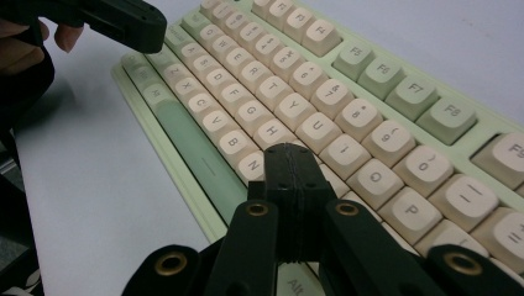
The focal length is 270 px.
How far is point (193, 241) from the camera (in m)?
0.15
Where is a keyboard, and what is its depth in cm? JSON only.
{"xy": [262, 77], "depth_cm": 16.3}
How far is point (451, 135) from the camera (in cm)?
12.0
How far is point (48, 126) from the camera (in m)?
0.22
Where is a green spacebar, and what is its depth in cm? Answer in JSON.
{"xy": [224, 188], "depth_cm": 13.4}
